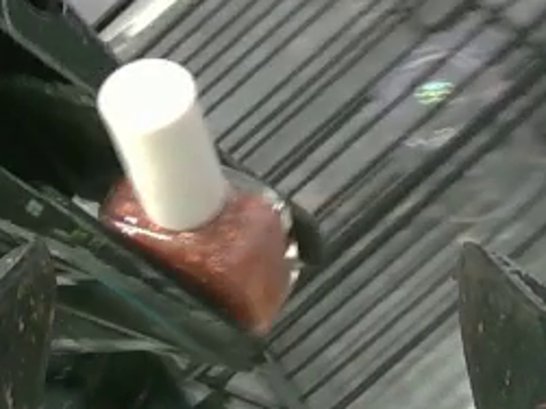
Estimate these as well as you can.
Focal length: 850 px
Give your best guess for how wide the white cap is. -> 1.7 centimetres
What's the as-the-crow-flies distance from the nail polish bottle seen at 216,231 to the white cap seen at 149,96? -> 3.3 centimetres
